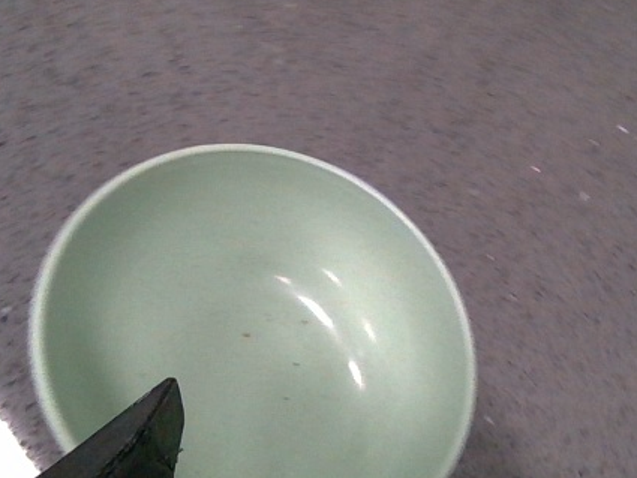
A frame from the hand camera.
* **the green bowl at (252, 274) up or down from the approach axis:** down
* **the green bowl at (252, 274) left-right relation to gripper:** left
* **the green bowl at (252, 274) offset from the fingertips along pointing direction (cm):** 13
